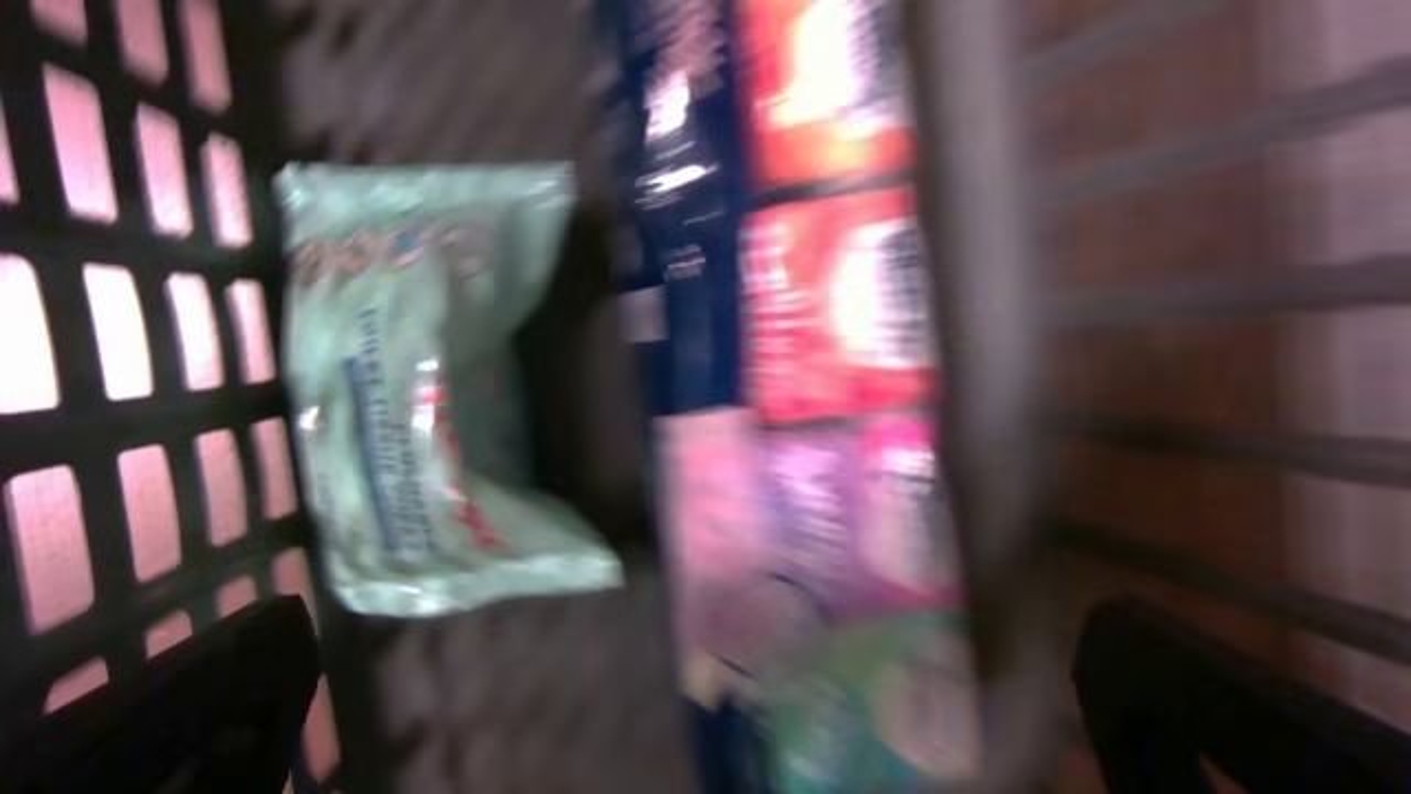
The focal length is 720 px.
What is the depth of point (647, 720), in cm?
23.6
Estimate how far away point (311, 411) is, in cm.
18.4
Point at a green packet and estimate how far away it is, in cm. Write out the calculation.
Location: (424, 243)
Endpoints: (415, 168), (469, 606)
Span in the image = sqrt((469 - 415)^2 + (606 - 168)^2) = 441 px
True span ≈ 11.9 cm
Distance = focal length * true span / span in the image = 720 * 11.9 / 441 = 19.4 cm
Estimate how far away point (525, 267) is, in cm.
19.3
